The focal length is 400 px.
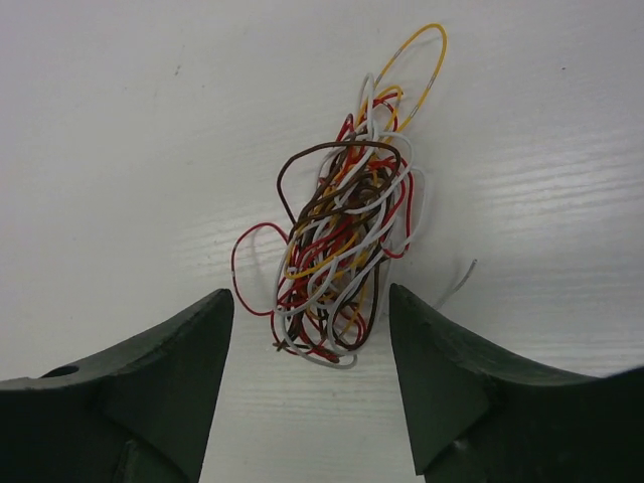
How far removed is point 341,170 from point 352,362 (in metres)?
0.094

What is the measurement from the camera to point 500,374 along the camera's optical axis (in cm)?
6.8

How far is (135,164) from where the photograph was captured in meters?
0.232

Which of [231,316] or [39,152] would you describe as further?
[39,152]

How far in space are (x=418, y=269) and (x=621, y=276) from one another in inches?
3.26

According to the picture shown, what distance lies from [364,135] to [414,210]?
4.2 cm

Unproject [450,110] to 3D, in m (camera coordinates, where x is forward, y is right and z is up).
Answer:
(0.179, 0.057, 0.061)

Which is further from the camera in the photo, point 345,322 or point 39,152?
point 39,152

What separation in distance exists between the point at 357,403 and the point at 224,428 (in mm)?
80

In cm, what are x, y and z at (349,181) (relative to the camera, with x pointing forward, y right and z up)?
(16.7, 1.1, 2.6)

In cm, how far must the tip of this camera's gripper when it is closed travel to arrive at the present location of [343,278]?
3.5

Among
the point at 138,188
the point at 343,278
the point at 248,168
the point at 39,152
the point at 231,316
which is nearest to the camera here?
the point at 231,316

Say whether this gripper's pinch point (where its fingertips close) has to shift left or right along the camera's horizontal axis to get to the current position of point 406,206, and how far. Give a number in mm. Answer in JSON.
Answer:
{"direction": "right", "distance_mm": 44}

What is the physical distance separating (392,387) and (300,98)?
0.151 m

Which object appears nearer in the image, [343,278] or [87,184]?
[343,278]

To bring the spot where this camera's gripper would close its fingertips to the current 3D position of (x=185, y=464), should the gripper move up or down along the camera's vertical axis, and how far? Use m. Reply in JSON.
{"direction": "down", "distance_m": 0.036}

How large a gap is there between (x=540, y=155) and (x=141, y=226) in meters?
0.212

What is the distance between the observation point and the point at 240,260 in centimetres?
21.4

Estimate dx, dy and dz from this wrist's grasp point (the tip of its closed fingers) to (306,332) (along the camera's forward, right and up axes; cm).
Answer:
(4.6, -0.3, -2.4)

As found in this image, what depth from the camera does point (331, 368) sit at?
0.664 ft

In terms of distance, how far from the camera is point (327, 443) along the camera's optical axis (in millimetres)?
205

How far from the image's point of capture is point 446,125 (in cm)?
18.0

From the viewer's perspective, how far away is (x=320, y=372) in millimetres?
204

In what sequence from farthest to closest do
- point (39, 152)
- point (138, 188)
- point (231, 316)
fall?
point (39, 152)
point (138, 188)
point (231, 316)

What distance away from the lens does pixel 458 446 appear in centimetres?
7.4

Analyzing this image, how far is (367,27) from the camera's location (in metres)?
0.188

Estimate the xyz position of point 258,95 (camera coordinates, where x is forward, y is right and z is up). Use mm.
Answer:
(207, -34, 78)
